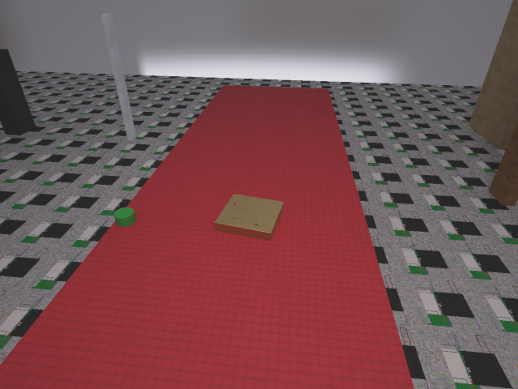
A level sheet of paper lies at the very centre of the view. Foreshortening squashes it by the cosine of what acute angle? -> approximately 58 degrees
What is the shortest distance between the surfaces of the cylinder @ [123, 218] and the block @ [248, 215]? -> approximately 0.182 meters
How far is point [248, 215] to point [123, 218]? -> approximately 0.268 meters
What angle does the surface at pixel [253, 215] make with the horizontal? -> approximately 0 degrees
